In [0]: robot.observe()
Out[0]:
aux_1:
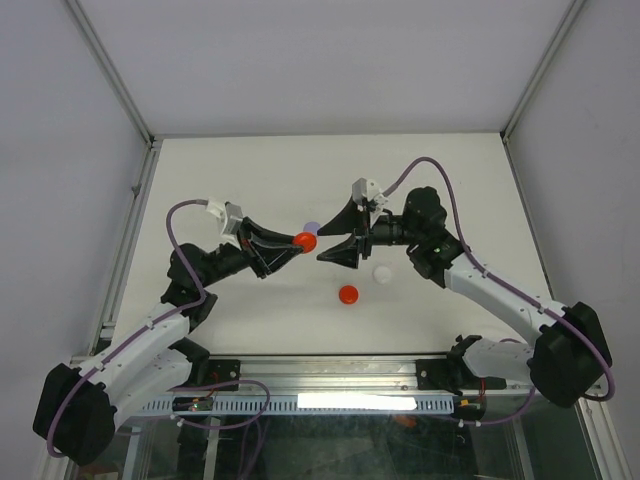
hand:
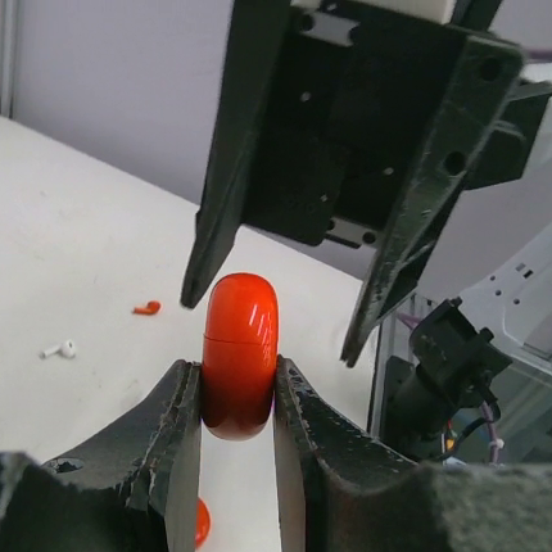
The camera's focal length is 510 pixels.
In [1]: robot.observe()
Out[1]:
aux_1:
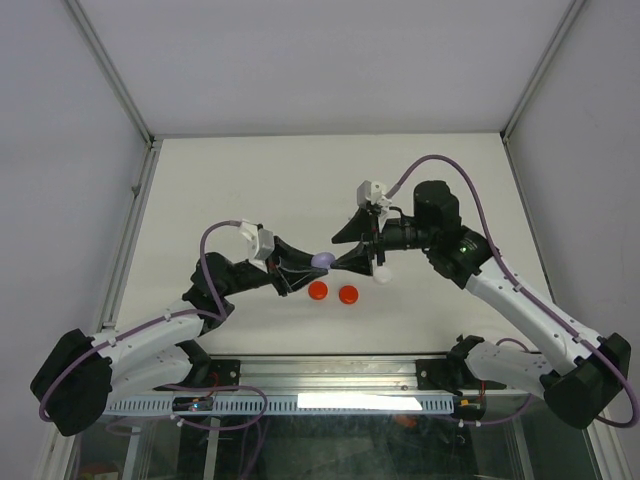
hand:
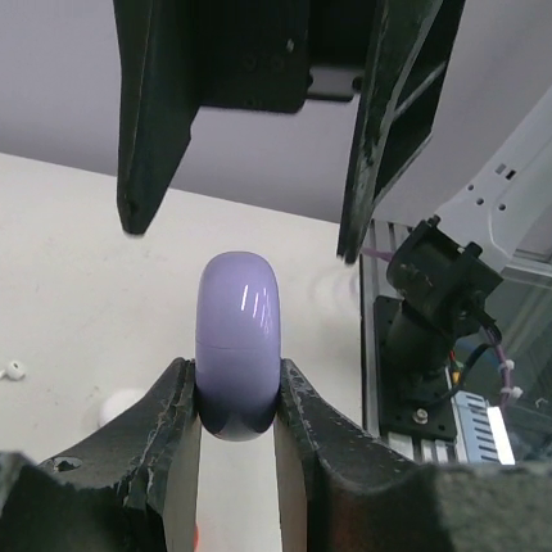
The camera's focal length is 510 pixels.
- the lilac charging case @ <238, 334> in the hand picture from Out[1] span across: 19 millimetres
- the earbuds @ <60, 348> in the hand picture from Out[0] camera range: 480 millimetres
